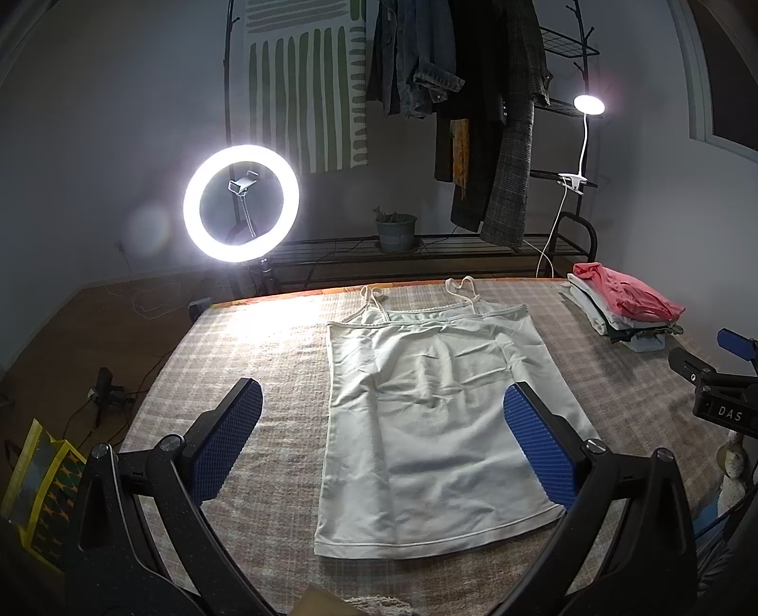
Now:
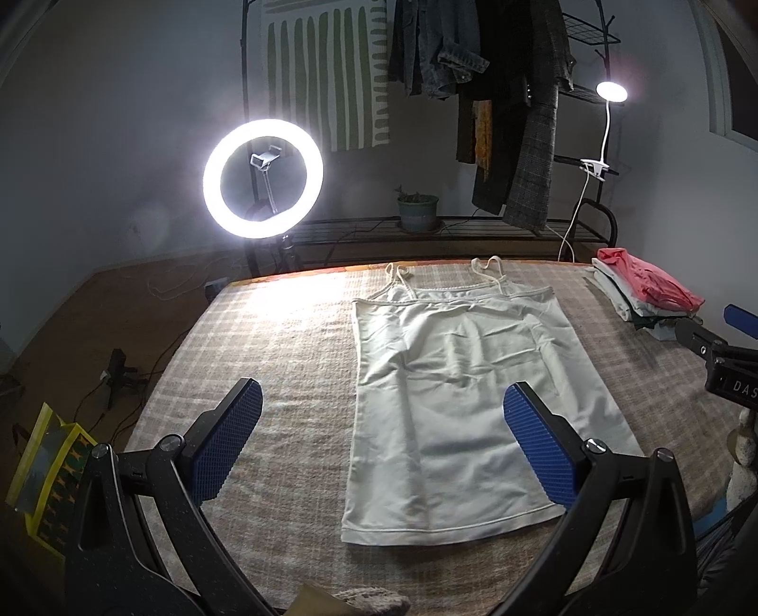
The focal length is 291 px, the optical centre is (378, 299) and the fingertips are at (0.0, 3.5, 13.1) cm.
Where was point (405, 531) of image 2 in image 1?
[374, 545]
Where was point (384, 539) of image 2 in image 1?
[355, 553]
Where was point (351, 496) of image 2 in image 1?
[323, 512]
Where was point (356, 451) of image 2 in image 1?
[328, 470]
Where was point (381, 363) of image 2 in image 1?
[353, 385]
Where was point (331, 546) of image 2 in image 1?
[306, 559]
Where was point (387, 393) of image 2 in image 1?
[358, 414]
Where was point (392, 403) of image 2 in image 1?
[362, 424]
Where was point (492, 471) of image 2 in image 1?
[460, 489]
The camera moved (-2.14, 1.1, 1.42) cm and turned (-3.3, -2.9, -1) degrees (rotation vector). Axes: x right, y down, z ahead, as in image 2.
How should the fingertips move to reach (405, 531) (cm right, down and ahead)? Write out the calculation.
Same point in image 1: (374, 545)
Lens distortion: too large to triangulate
Depth ≈ 19.7 cm
Right of the camera ≈ 2.4 cm
Down from the camera ≈ 20.6 cm
From the fingertips = (right, down, depth) − fingertips = (2.4, 20.6, 19.7) − (0.0, 3.5, 13.1) = (2.4, 17.1, 6.6) cm
Between the fingers? no
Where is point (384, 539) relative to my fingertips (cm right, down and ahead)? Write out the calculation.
Same point in image 1: (355, 553)
Lens distortion: too large to triangulate
Depth ≈ 19.2 cm
Right of the camera ≈ 0.5 cm
Down from the camera ≈ 21.3 cm
From the fingertips = (right, down, depth) − fingertips = (0.5, 21.3, 19.2) − (0.0, 3.5, 13.1) = (0.5, 17.8, 6.1) cm
Between the fingers? no
